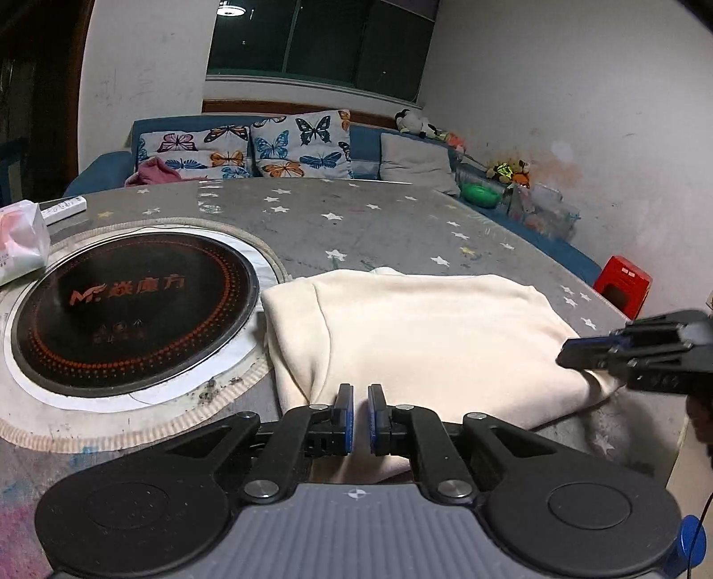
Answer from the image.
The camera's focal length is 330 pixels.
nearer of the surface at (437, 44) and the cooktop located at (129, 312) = cooktop located at (129, 312)
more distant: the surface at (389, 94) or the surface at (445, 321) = surface at (389, 94)
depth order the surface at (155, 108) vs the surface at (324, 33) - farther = surface at (324, 33)
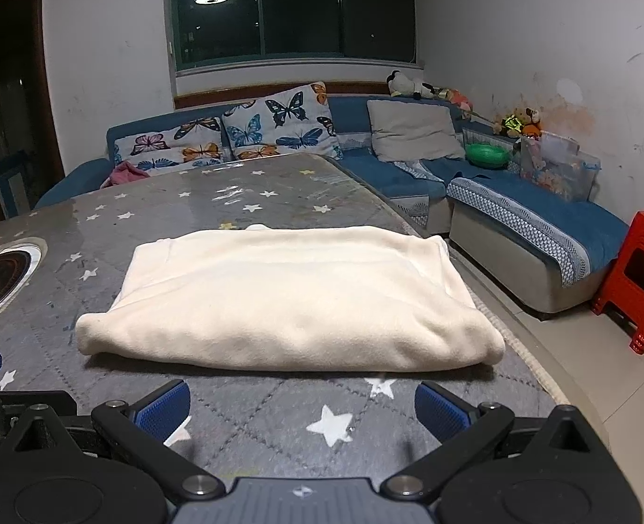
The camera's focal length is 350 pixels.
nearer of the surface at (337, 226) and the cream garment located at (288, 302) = cream garment located at (288, 302)
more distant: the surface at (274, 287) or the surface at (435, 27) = surface at (435, 27)
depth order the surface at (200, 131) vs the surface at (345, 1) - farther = surface at (345, 1)
